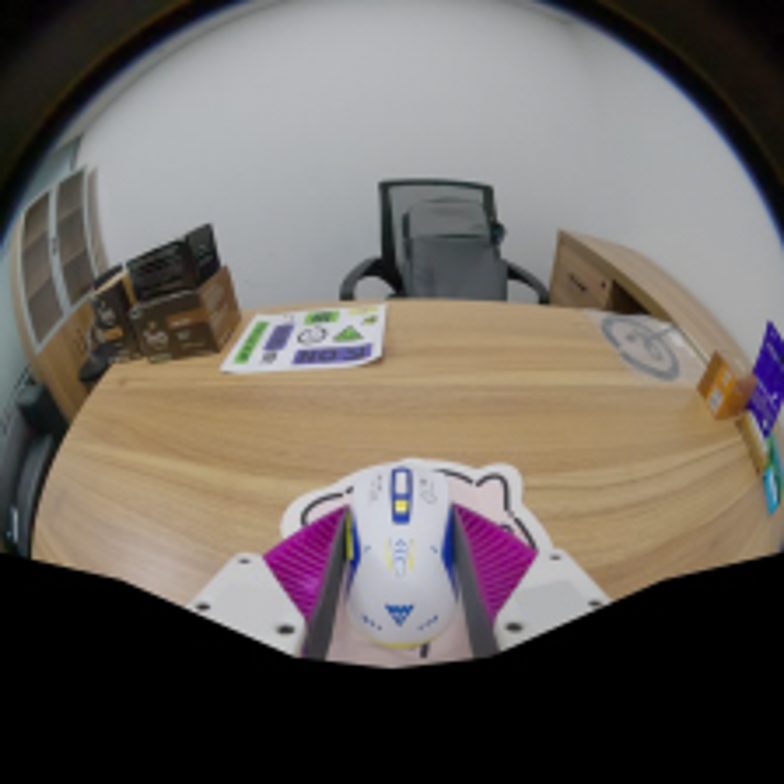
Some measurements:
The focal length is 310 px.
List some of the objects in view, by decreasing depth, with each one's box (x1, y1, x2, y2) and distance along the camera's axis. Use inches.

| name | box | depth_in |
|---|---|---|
| wooden drawer cabinet | [550, 245, 612, 308] | 36.5 |
| black office chair | [340, 178, 550, 304] | 34.9 |
| sticker sheet | [220, 304, 385, 374] | 14.7 |
| brown cardboard box | [130, 266, 242, 360] | 13.0 |
| white cartoon mouse pad | [189, 458, 609, 668] | 2.9 |

